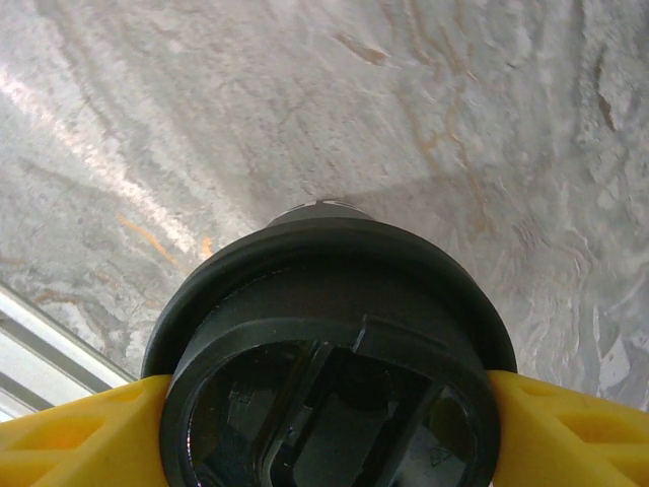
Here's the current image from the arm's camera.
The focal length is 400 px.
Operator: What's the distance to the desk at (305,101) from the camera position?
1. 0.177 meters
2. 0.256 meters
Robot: 1
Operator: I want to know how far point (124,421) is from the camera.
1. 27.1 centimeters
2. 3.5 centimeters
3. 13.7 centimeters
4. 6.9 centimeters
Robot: 4
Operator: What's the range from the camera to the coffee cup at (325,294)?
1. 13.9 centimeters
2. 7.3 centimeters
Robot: 2
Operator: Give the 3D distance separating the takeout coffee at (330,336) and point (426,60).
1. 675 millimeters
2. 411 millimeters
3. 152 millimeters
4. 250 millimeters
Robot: 3
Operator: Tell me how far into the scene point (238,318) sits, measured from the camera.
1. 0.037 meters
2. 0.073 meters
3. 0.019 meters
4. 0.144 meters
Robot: 2
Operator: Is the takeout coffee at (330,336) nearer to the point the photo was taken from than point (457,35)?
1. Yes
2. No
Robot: 1
